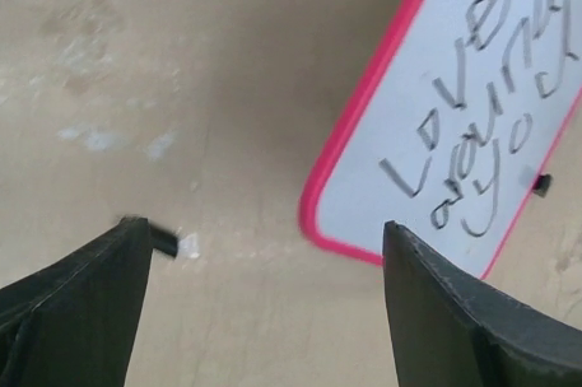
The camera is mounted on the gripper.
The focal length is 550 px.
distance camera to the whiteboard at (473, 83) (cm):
27.0
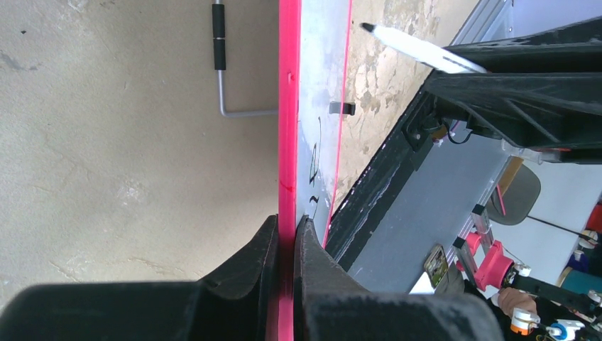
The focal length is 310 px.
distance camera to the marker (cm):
14.8
